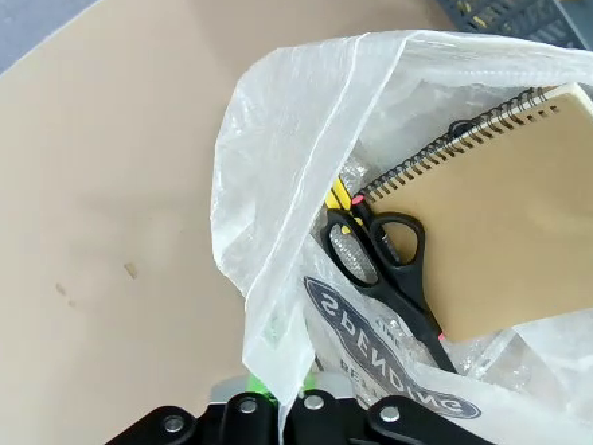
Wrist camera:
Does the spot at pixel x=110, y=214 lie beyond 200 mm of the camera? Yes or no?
Yes.
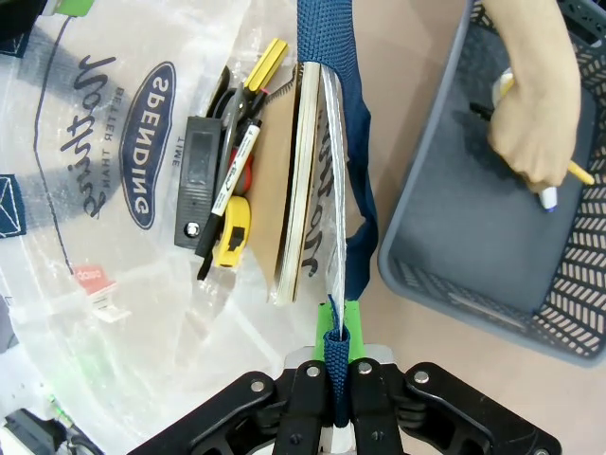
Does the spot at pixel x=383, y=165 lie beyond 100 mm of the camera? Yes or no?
Yes.
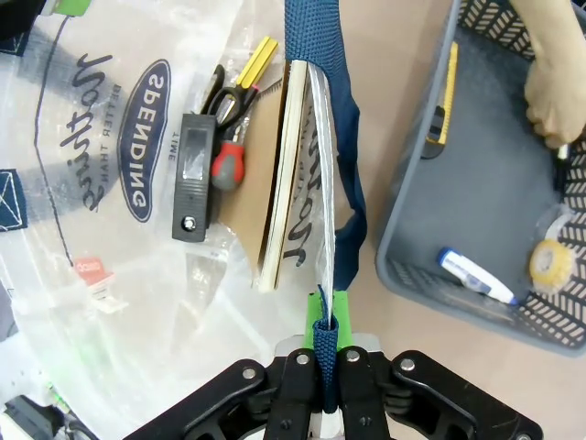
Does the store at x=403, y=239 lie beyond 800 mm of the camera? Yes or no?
No.
